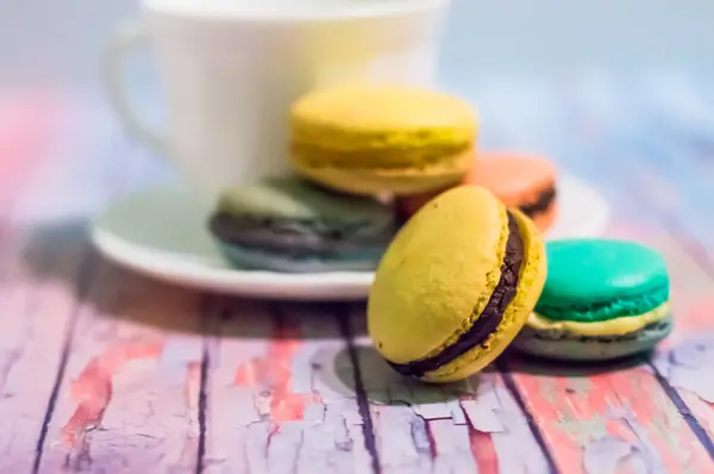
Question: how wide the macaron at (456, 286) is? Use a full sentence.
Answer: The macaron at (456, 286) has a width of 43 millimeters.

Question: how wide the green macaron at (599, 301) is? Use a full sentence.
Answer: The green macaron at (599, 301) has a width of 39 millimeters.

Question: Need to know how long the macaron shell at (381, 117) is before moving on. Use a full sentence.
Answer: Taking its longest dimension, the macaron shell at (381, 117) measures about 47 millimeters.

